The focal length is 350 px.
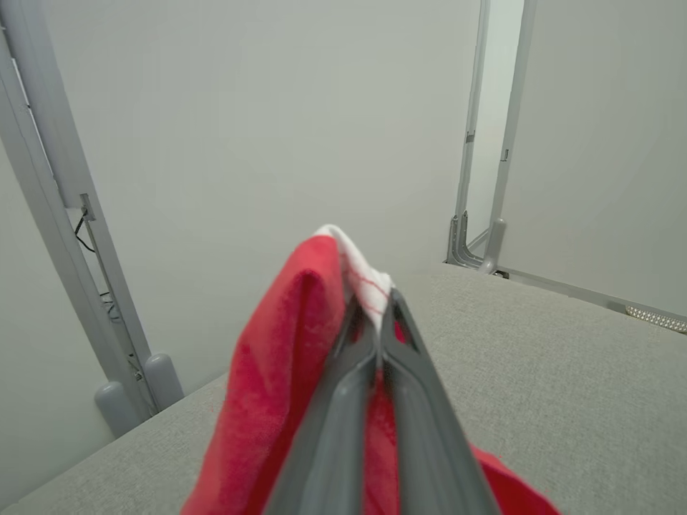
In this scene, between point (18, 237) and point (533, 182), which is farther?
point (533, 182)

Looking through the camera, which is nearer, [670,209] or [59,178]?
[59,178]

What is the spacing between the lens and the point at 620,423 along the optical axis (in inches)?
10.54

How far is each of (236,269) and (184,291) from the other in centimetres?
9.5

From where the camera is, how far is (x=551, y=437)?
10.20 inches

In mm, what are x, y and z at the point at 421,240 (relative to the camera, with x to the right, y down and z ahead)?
(242, -52, 1074)

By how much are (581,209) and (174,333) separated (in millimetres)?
887

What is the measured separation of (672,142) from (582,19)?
308 mm

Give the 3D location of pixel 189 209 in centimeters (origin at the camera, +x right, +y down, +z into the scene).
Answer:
(-23.2, -7.2, 56.6)

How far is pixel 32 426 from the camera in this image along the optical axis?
474mm

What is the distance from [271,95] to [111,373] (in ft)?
1.637

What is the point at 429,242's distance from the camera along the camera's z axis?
3.657ft

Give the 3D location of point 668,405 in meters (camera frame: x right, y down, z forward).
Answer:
(0.306, 0.139, 0.283)

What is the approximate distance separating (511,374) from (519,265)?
69.3 cm

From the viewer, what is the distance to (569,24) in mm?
682

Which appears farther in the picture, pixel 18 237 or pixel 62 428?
pixel 62 428

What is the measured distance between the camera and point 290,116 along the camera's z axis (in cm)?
64.5

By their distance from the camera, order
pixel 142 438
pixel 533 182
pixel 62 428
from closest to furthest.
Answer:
pixel 142 438 < pixel 62 428 < pixel 533 182

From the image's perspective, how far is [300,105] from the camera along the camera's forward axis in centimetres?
65.4

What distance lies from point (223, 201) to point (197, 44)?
0.725 ft

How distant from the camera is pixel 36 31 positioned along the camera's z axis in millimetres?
391

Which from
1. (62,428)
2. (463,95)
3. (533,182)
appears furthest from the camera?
(463,95)

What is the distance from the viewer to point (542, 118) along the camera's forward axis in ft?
2.535
